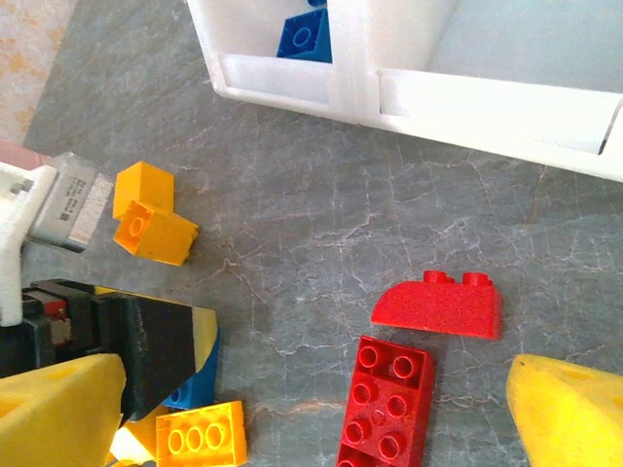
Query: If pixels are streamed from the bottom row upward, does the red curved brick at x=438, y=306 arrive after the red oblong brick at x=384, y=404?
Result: yes
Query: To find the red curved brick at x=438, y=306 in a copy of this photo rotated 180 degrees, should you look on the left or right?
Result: left
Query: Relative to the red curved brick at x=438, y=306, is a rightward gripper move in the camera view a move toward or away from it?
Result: toward
